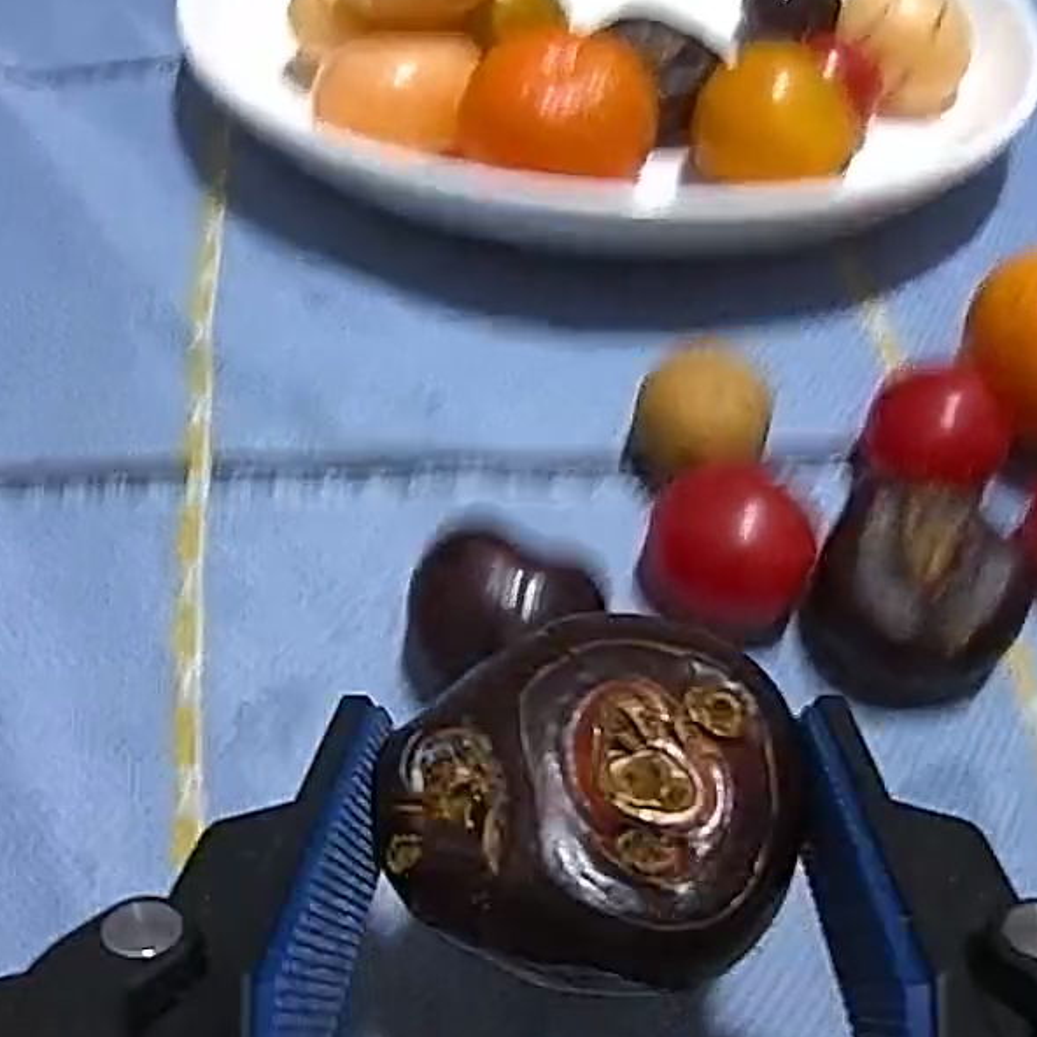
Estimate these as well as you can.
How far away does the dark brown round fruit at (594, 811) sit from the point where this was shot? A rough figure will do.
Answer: 102 mm
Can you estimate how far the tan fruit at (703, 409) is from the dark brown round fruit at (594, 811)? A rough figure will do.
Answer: 111 mm
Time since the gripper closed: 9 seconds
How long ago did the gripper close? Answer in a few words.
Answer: 9 seconds ago
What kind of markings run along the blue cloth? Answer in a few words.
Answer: Yellow and white stripes
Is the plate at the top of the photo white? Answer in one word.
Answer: Yes
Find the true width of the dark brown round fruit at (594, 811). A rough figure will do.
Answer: 44 mm
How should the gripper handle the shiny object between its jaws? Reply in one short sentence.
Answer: Hold it firmly but gently from both sides so it doesn't slip.
